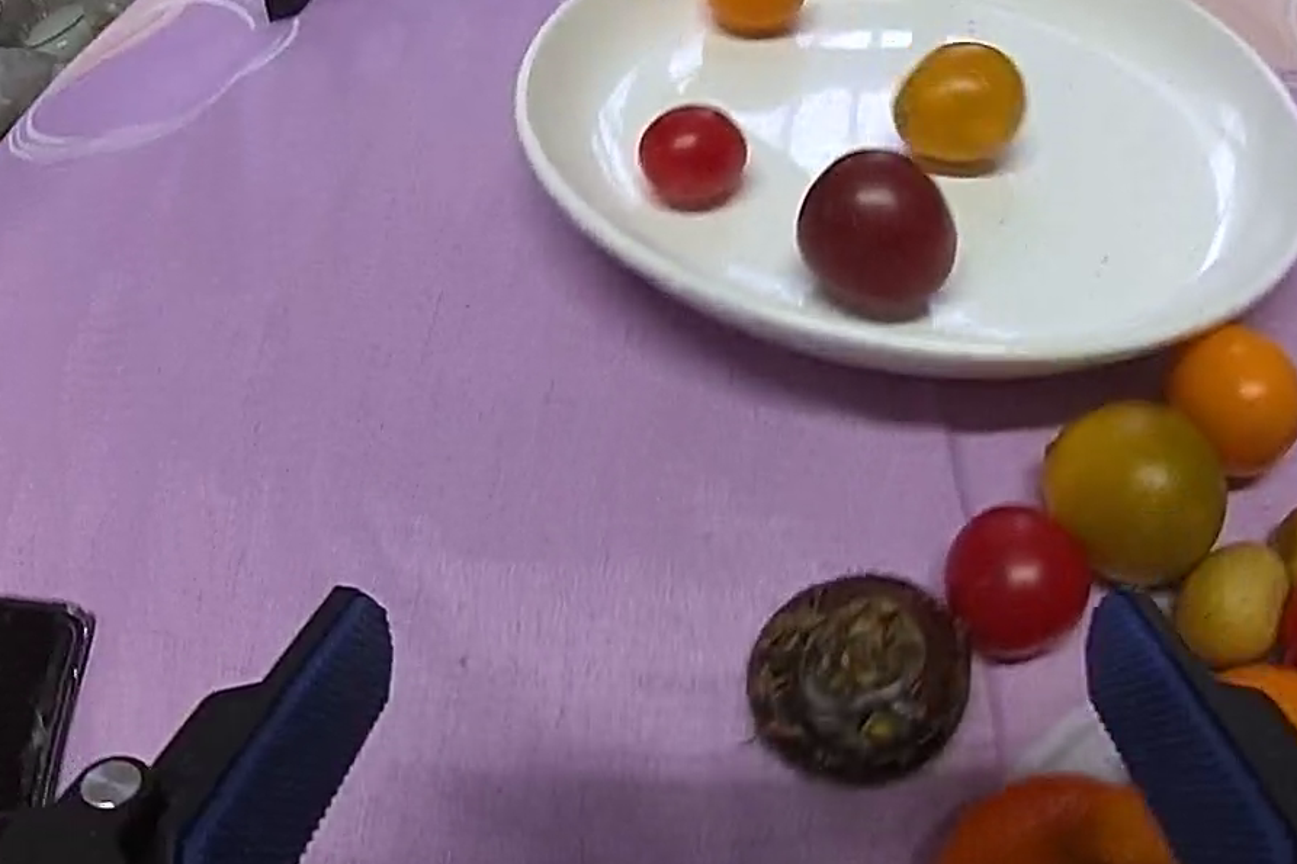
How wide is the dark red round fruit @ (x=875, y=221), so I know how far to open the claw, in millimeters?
39 millimeters, roughly.
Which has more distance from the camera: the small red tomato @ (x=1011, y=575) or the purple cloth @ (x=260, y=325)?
It would be the purple cloth.
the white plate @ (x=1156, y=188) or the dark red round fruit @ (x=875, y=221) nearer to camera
The dark red round fruit, it seems.
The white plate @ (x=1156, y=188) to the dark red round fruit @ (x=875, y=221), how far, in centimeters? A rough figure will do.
Roughly 12 centimeters.
